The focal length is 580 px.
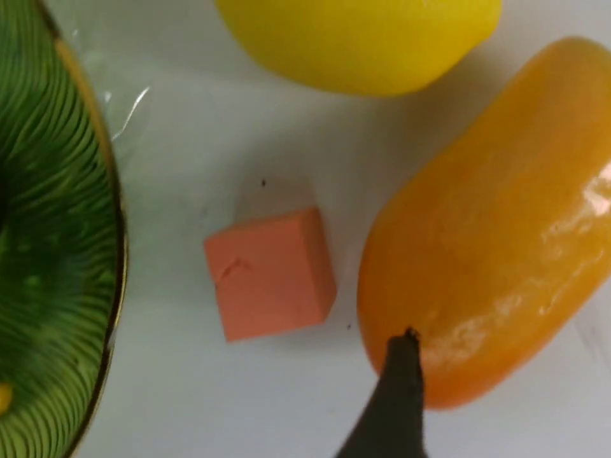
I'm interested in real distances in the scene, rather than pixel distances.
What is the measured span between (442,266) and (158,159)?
0.13m

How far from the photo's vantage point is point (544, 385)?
0.702ft

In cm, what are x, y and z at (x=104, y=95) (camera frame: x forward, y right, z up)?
(23.6, -7.9, 5.3)

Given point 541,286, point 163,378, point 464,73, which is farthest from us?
point 163,378

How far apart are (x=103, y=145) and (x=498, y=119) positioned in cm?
12.9

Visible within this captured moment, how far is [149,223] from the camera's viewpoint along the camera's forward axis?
0.24m

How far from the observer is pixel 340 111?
0.22 metres

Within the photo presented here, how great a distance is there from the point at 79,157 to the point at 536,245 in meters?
0.16

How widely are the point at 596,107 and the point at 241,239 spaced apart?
11.5 cm

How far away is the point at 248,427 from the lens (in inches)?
9.63

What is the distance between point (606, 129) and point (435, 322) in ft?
0.23

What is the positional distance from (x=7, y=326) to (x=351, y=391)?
14.6 cm

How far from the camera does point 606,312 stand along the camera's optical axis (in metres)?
0.20

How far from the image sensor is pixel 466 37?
161 millimetres

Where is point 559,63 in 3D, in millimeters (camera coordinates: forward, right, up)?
(159, 71, 46)

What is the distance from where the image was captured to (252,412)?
0.797 ft

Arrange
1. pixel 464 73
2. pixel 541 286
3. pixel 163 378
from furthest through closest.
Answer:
pixel 163 378 > pixel 464 73 > pixel 541 286

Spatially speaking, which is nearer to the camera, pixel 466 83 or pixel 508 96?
pixel 508 96

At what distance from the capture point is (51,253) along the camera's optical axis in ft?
0.78

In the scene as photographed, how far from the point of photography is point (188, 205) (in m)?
0.23

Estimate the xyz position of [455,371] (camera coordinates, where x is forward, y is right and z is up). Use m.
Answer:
(0.158, 0.042, -0.040)

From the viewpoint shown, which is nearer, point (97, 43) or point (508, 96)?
point (508, 96)

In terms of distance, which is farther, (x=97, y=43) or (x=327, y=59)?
(x=97, y=43)
